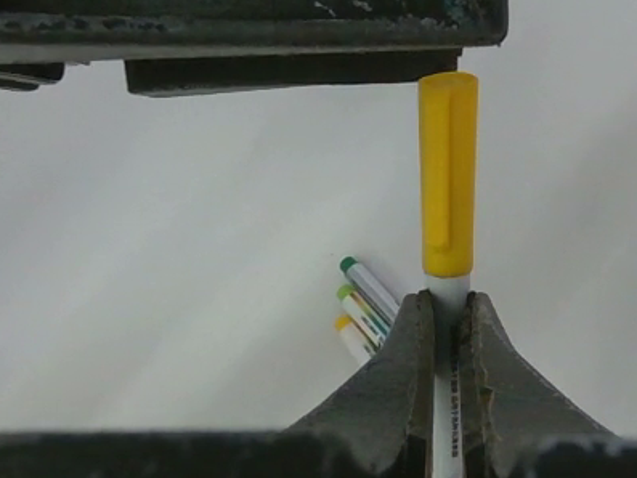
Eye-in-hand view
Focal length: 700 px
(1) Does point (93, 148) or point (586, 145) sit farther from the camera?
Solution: point (93, 148)
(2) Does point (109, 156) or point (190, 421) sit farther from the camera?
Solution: point (109, 156)
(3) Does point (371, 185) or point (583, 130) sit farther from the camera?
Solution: point (371, 185)
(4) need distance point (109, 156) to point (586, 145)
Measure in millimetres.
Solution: approx. 318 millimetres
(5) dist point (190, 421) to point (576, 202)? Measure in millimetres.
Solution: approx. 226 millimetres
